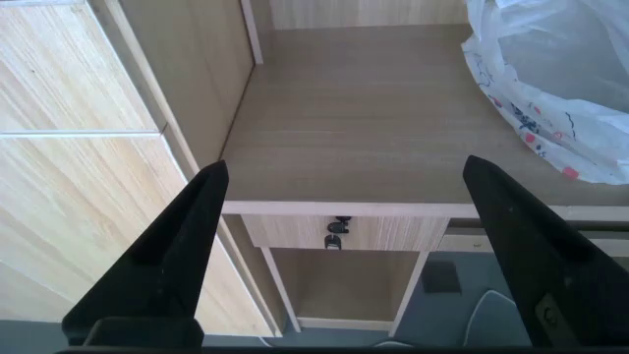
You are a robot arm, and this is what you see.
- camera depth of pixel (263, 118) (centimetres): 50.3
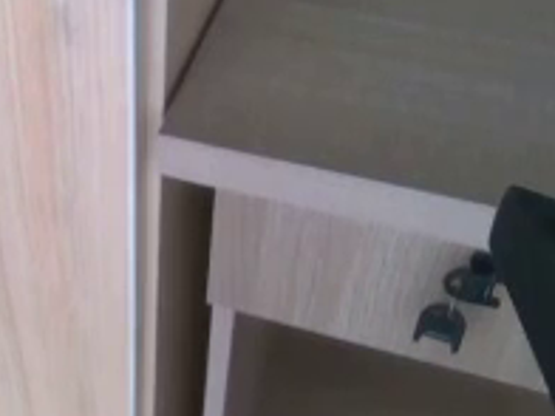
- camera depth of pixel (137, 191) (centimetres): 50.2
